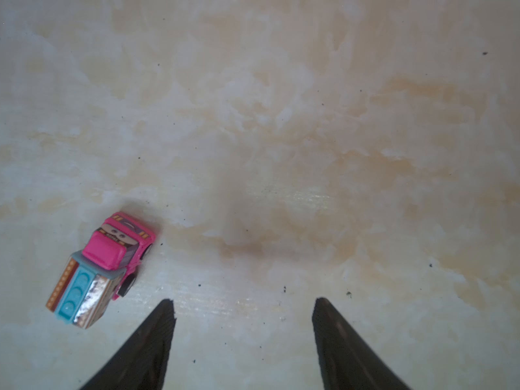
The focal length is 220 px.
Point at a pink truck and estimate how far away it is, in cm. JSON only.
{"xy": [98, 277], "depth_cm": 11.4}
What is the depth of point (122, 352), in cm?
6.4
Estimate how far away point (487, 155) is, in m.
0.153
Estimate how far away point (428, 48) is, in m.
0.148
